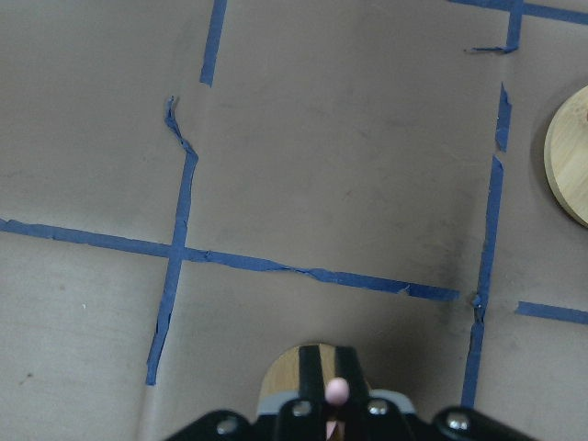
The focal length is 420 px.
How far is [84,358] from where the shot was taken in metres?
0.319

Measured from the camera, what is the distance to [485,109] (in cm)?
33.5

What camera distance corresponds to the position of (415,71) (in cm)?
33.6

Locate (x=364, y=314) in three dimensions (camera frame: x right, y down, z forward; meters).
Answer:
(0.049, 0.074, 0.324)

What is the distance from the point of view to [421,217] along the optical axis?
1.080 feet

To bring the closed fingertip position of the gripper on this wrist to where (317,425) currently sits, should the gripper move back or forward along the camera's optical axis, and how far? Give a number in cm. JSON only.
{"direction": "back", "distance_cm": 5.3}

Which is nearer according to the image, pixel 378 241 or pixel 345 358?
pixel 345 358

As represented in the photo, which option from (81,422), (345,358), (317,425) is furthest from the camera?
(81,422)

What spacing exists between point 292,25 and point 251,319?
23.3 cm

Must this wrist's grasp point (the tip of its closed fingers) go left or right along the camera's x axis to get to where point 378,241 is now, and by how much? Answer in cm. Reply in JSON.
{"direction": "right", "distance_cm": 5.0}

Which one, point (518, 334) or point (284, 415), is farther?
point (518, 334)

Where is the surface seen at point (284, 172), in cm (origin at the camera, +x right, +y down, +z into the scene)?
(-1.2, -3.5, 33.0)

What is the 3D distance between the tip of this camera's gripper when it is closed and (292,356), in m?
0.147

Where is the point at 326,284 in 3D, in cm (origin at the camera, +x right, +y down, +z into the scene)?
(2.1, 5.1, 32.5)

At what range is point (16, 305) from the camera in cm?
32.1

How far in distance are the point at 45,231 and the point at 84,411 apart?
13.9cm

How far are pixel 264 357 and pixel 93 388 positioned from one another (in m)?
0.130

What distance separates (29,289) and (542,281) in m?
0.393

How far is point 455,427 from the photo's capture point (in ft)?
0.338

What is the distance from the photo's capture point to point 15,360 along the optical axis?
12.55 inches

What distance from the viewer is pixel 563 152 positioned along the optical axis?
1.057 ft

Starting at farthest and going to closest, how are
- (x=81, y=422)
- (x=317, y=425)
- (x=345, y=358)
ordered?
(x=81, y=422) > (x=345, y=358) > (x=317, y=425)

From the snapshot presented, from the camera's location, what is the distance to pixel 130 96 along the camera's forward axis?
1.091 ft

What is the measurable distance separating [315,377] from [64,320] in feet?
0.863

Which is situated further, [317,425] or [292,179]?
[292,179]

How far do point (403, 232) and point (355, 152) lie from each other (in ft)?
0.238

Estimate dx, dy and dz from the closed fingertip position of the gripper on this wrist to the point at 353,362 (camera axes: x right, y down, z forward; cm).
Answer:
(0.8, -1.1, -1.5)
